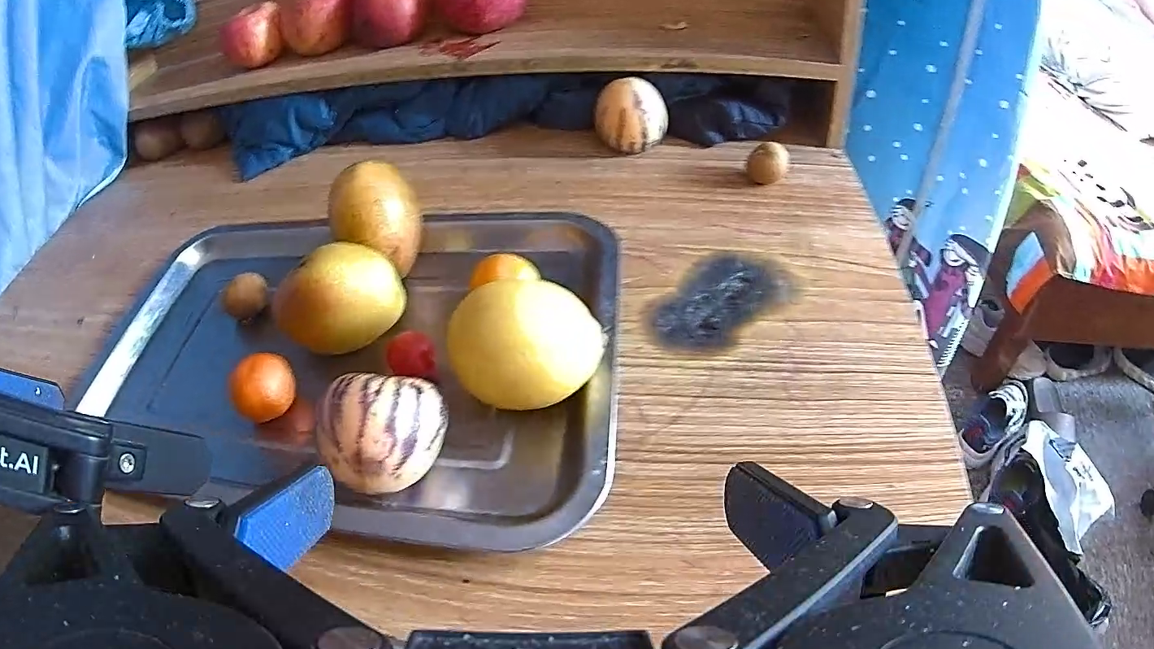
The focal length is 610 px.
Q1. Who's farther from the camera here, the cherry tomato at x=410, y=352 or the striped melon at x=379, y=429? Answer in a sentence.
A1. When the cherry tomato at x=410, y=352 and the striped melon at x=379, y=429 are compared by camera distance, the farther is the cherry tomato.

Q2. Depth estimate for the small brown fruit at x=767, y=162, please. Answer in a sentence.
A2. The small brown fruit at x=767, y=162 lies at roughly 0.358 meters from the camera.

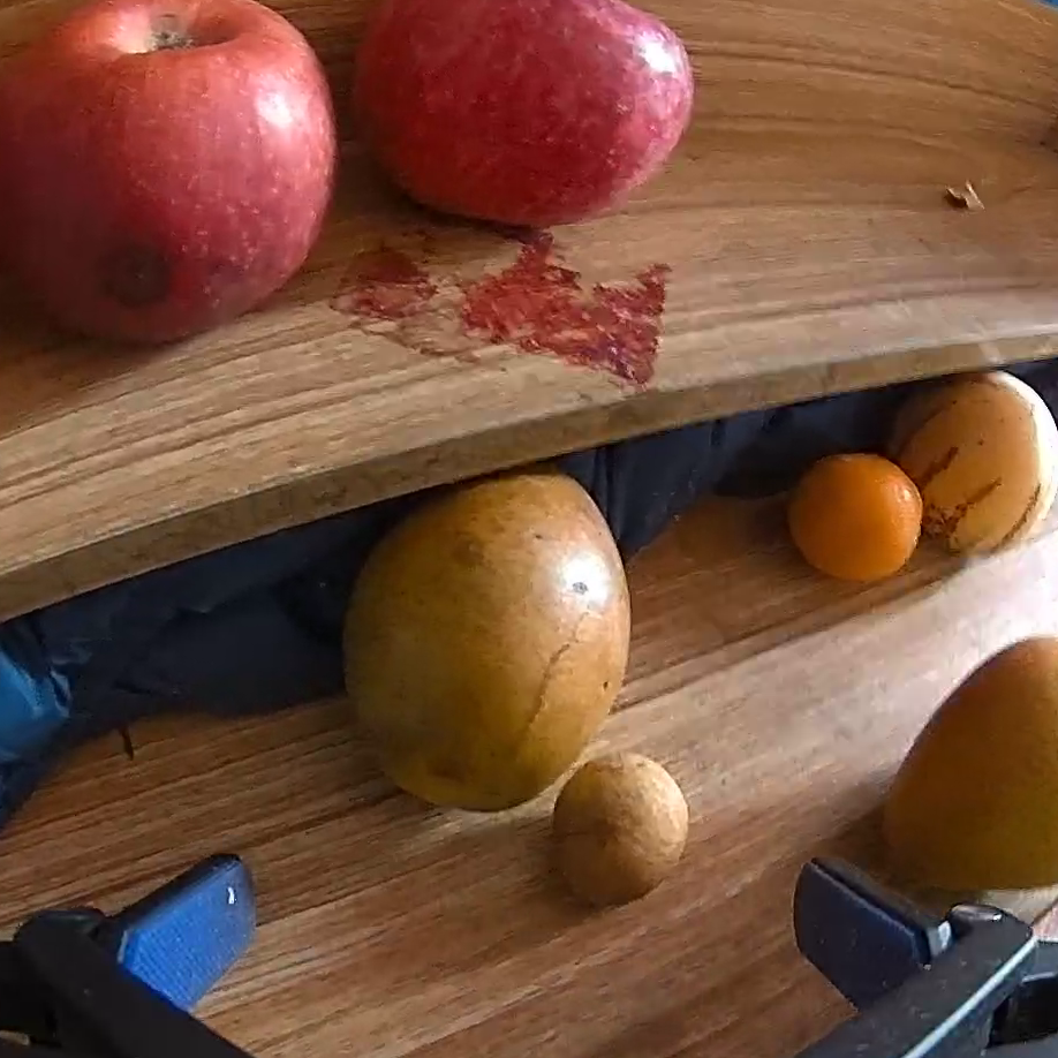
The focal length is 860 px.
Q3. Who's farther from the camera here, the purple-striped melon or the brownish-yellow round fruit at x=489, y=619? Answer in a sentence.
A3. When the purple-striped melon and the brownish-yellow round fruit at x=489, y=619 are compared by camera distance, the farther is the purple-striped melon.

